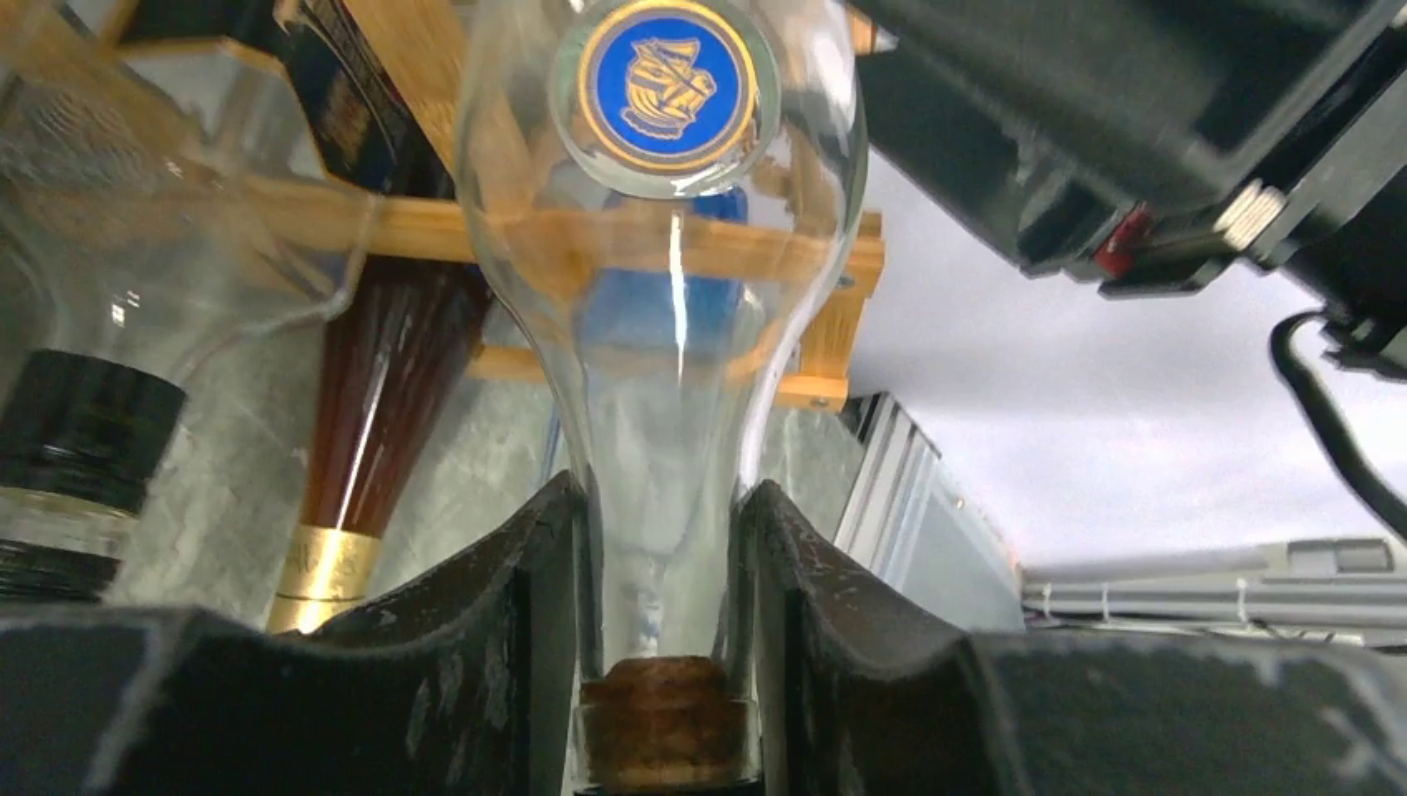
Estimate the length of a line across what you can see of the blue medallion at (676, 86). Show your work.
Physical size ~ 2.9 cm
Opposite edges: (578, 86), (755, 86)
Size in pixels = 755 - 578 = 177 px
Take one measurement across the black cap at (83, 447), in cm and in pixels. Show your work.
Physical size ~ 2.8 cm
Opposite edges: (73, 496), (102, 360)
Size in pixels = sqrt((102 - 73)**2 + (496 - 360)**2) = 139 px
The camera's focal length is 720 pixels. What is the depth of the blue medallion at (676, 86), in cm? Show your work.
Depth = focal length * physical size / size in pixels = 720 * 2.9 / 177 = 11.8 cm
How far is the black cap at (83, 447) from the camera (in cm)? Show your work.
Depth = focal length * physical size / size in pixels = 720 * 2.8 / 139 = 14.5 cm
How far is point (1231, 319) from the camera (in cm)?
44.4
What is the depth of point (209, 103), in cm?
14.7
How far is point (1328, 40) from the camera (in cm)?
9.1
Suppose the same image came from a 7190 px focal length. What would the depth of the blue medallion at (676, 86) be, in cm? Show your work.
Depth = focal length * physical size / size in pixels = 7190 * 2.9 / 177 = 117.8 cm
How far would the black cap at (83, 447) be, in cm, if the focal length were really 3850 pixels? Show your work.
Depth = focal length * physical size / size in pixels = 3850 * 2.8 / 139 = 77.6 cm
